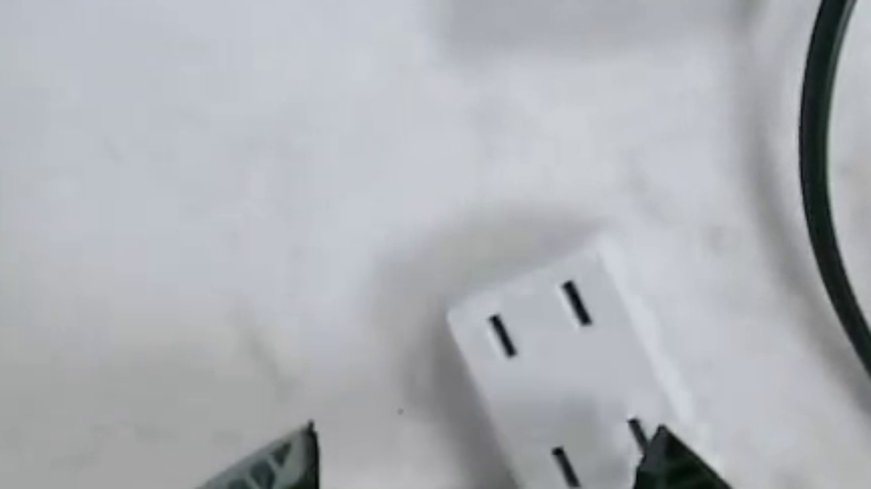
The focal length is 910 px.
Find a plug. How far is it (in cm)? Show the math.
Pixel: (556, 345)
Edge pixels: (502, 452), (671, 377)
Size in pixels = sqrt((671 - 502)^2 + (452 - 377)^2) = 185 px
True size: about 2.8 cm
Depth = focal length * true size / size in pixels = 910 * 2.8 / 185 = 13.8 cm
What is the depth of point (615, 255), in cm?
13.2
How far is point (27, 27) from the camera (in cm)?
13.0
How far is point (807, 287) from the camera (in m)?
0.132
